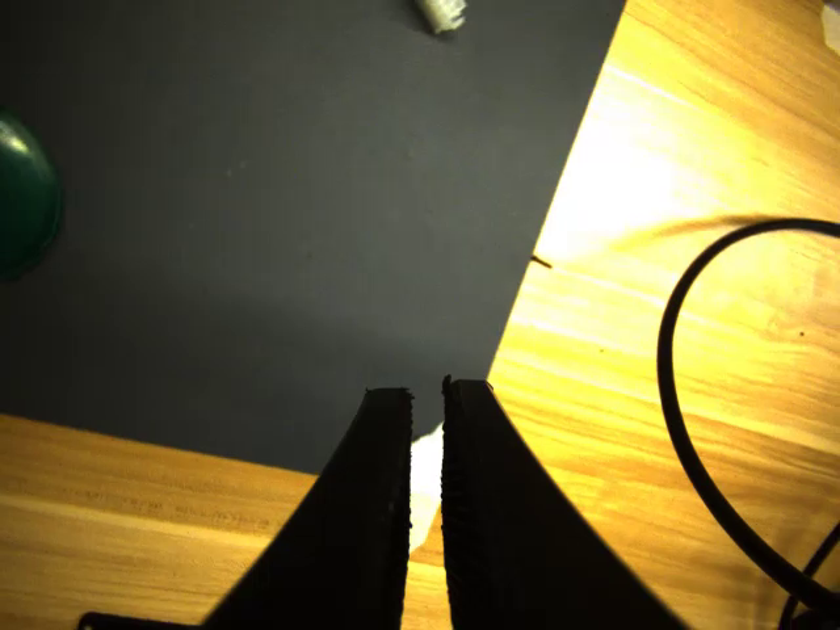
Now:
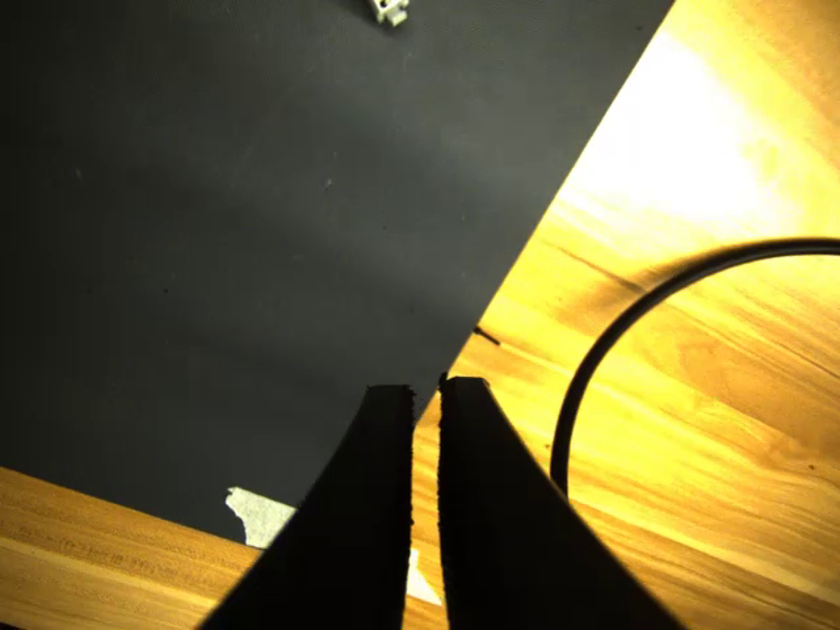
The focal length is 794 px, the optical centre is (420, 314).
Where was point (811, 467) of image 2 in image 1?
[802, 334]
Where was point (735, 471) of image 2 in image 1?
[750, 349]
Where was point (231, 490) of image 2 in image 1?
hidden
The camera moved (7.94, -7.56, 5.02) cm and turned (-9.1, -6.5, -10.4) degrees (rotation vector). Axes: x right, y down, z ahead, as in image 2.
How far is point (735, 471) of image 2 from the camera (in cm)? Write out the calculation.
Match in image 1: (750, 349)
Lens distortion: small
Corrected for the turn = (750, 349) rotated by (9.1, 6.5, 10.4) degrees = (860, 293)
Parallax in y = 293 - 471 = -178 px
Pixels from centre = 293 - 314 = -21 px
Depth = (focal length * move down - pixels from centre * move ahead) / parallax = (794 * (-7.56) - (-21) * 5.02) / (-178) = (-6002.64 - (-105.42)) / (-178) = -5897.22 / (-178) = 33.1 cm
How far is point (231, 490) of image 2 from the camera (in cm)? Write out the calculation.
Match in image 1: hidden, so can't triangulate
Estimated depth ≈ 31.0 cm
